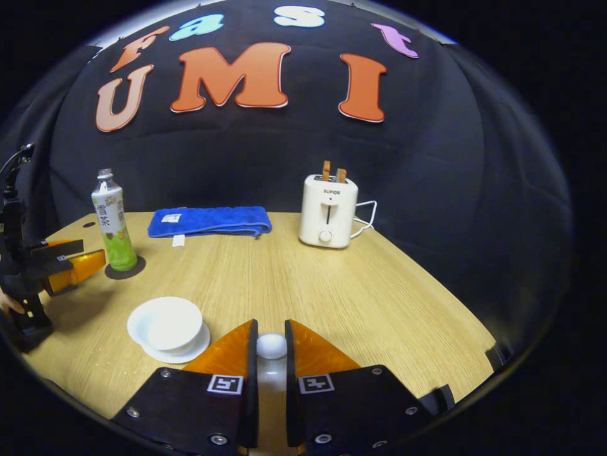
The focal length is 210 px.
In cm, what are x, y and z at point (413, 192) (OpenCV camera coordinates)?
(38.6, -14.6, 64.2)

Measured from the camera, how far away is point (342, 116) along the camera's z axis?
52.3 cm

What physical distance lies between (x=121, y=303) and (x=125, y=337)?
77 mm

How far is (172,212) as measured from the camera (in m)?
0.527

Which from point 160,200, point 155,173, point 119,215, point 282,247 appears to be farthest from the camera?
point 160,200

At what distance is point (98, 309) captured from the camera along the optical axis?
0.159 meters

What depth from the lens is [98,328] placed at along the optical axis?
0.129 m

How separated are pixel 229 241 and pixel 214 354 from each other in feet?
1.285

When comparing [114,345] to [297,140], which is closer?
[114,345]

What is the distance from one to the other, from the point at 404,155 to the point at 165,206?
2.726 feet

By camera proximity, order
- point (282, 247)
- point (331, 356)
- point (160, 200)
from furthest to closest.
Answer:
point (160, 200)
point (282, 247)
point (331, 356)

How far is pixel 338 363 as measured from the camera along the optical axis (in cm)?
8.0

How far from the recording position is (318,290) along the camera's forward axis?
31.0 cm

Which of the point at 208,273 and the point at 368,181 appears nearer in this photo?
the point at 208,273

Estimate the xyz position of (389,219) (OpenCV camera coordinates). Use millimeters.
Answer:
(319, -42, 721)

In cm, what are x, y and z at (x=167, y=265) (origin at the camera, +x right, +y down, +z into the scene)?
(-24.5, 7.2, 31.4)

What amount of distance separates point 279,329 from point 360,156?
0.581 meters

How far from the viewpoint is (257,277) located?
0.326 m

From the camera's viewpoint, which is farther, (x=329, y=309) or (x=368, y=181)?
(x=368, y=181)

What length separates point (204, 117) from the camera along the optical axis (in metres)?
0.469

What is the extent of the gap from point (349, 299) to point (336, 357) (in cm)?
21.8

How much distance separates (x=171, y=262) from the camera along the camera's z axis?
0.325 m

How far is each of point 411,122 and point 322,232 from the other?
1.738 ft
